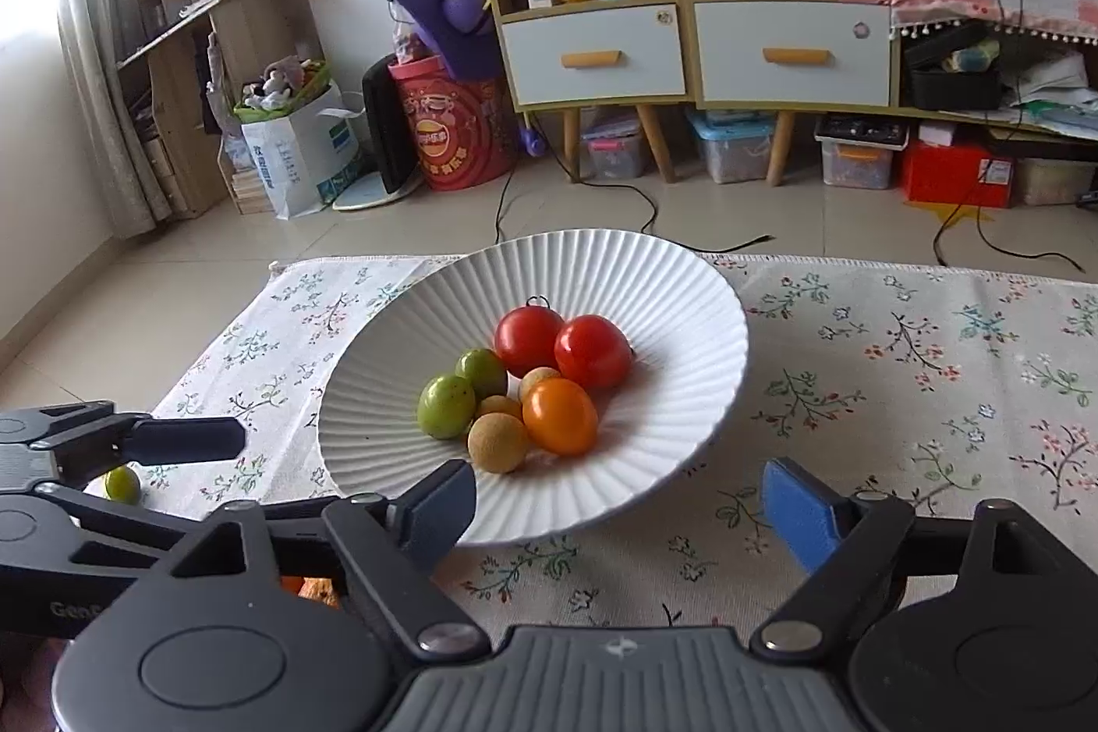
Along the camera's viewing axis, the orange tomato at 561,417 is 9 in out.
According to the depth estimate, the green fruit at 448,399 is 10 in from the camera.
